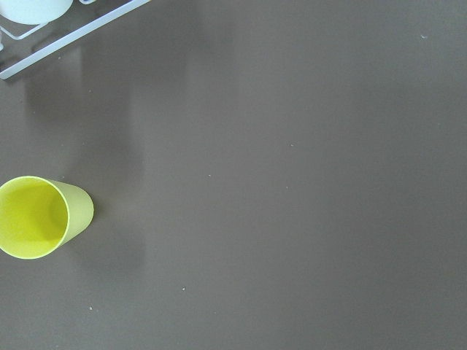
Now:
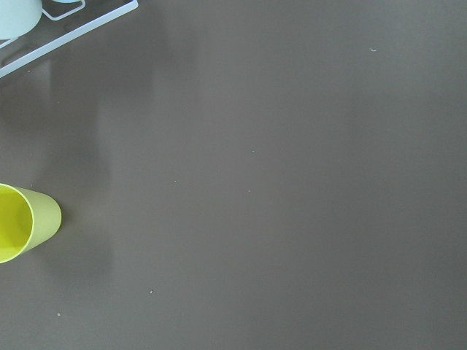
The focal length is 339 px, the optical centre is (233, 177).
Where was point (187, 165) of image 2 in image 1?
[222, 159]
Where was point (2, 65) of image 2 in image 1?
[32, 52]
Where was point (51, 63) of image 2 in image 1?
[82, 50]
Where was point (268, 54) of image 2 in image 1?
[310, 41]
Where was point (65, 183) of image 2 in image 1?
[97, 175]
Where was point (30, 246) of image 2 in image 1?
[65, 240]
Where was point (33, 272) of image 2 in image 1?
[65, 265]
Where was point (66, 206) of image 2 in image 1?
[97, 200]
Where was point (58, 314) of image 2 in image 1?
[90, 308]
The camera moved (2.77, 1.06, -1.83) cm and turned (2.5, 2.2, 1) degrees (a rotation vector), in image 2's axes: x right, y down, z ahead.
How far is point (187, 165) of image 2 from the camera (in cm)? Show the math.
Match in image 1: (222, 159)
Lens distortion: small
Corrected for the turn = (222, 159) rotated by (-2.5, -2.2, -1) degrees = (209, 174)
Shift in x = 209 - 187 = 22 px
Pixels from centre = 209 - 233 = -24 px
Depth = (focal length * move right - pixels from centre * move ahead) / shift = (339 * 2.77 - (-24) * (-1.83)) / 22 = (939.03 - 43.92) / 22 = 895.11 / 22 = 40.7 cm
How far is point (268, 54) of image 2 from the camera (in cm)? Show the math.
Match in image 1: (310, 41)
Lens distortion: small
Corrected for the turn = (310, 41) rotated by (-2.5, -2.2, -1) degrees = (293, 58)
Shift in x = 293 - 268 = 25 px
Pixels from centre = 293 - 233 = 60 px
Depth = (focal length * move right - pixels from centre * move ahead) / shift = (339 * 2.77 - 60 * (-1.83)) / 25 = (939.03 - (-109.8)) / 25 = 1048.83 / 25 = 42.0 cm
